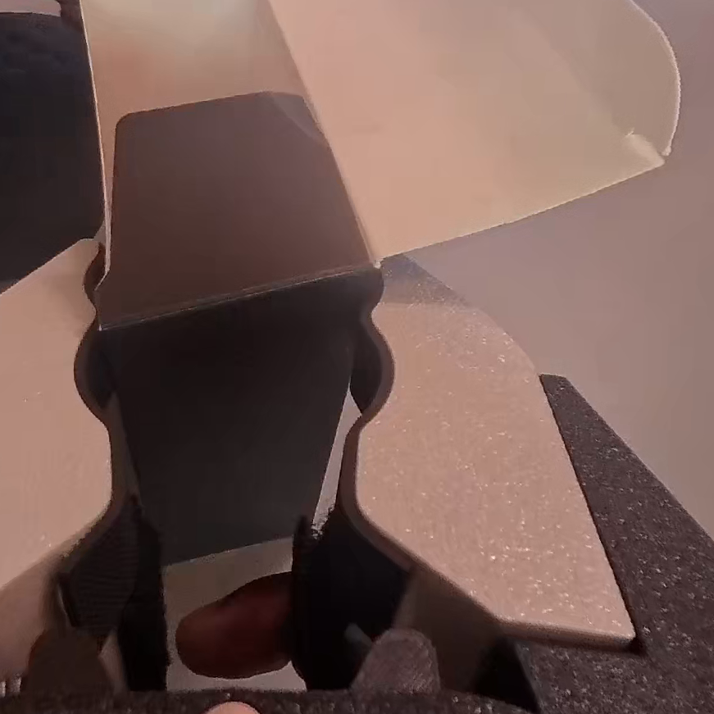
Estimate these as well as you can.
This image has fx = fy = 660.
the surface at <127, 625> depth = 6.8 in
the black carton at pixel <224, 202> distance to camera = 4.3 in
range to the surface at <71, 287> = 4.0 in
